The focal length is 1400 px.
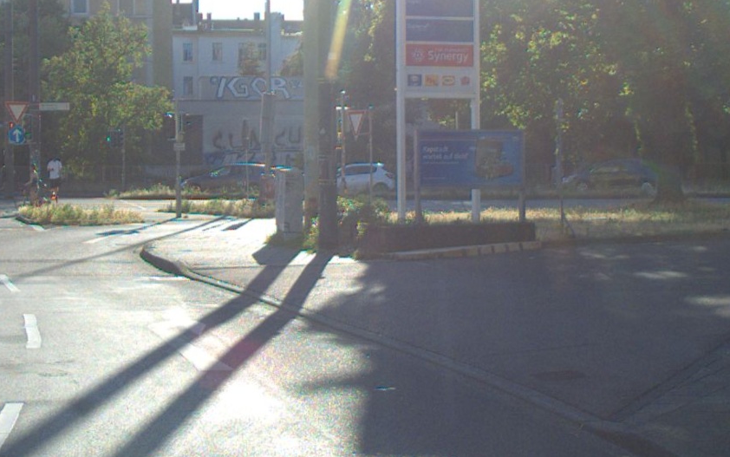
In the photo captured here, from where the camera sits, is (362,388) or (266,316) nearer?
(362,388)

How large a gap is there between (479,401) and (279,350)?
10.1 ft

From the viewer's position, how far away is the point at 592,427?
901 cm

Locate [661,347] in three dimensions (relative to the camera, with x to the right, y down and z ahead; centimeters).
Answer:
(249, 95, 1194)

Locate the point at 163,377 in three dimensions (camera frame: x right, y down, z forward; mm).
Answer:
(-1533, 1081, 10626)

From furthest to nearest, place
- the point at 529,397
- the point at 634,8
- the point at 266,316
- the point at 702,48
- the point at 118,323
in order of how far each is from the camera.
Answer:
the point at 634,8 → the point at 702,48 → the point at 266,316 → the point at 118,323 → the point at 529,397

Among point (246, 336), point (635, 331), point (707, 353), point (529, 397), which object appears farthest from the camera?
point (246, 336)

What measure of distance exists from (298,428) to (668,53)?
25.6 meters

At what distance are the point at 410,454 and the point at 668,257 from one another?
44.0 feet

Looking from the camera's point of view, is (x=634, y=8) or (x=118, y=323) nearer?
(x=118, y=323)

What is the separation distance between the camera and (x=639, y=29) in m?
33.0

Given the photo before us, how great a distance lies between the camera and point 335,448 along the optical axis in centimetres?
798

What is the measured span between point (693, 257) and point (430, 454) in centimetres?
1342

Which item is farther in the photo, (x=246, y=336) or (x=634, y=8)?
(x=634, y=8)

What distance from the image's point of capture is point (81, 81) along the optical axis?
75069 millimetres

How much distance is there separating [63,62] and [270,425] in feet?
221

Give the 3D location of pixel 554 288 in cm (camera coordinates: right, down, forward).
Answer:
(224, 67, 1672)

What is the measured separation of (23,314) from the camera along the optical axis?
52.9 ft

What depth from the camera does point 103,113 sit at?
75.1 metres

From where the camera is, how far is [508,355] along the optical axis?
11930 mm

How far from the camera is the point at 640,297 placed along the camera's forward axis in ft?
49.8

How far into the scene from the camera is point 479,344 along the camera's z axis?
12.8 meters

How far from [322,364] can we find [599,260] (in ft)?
30.8
